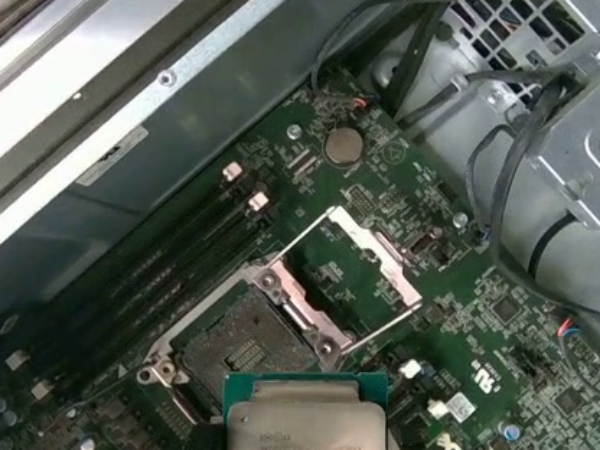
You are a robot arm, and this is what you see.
* **farther object (the spot at (192, 45) | the spot at (28, 54)):** The spot at (28, 54)
* **the spot at (126, 254) depth estimate:** 12.0 in
* **lens-to-spot at (381, 336) distance:** 12.1 in
* **range to the spot at (263, 32):** 7.9 in
* **lens-to-spot at (42, 359) distance:** 11.6 in
* **range to the spot at (235, 114):** 10.8 in
